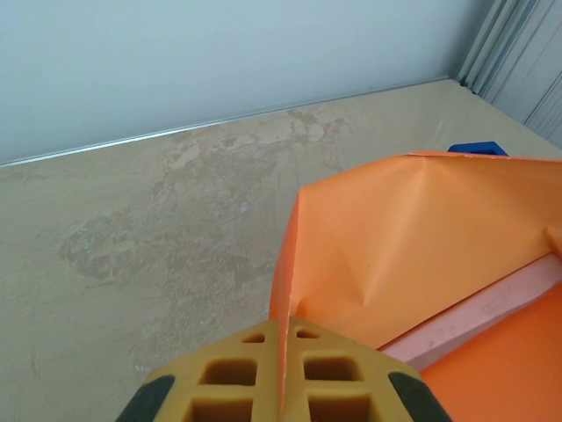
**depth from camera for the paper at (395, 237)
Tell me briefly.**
11.0 centimeters from the camera.

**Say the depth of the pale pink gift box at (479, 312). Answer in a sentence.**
That's 12.9 centimeters.

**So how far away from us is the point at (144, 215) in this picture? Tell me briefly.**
About 34.9 centimeters.

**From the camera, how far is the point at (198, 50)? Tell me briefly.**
46.0 centimeters, roughly.

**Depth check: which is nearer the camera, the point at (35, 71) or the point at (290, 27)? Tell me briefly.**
the point at (35, 71)

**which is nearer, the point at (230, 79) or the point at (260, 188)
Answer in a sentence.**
The point at (260, 188) is the nearer one.

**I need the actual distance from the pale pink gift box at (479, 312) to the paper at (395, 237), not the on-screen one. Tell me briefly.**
About 5.3 centimeters, straight-line.

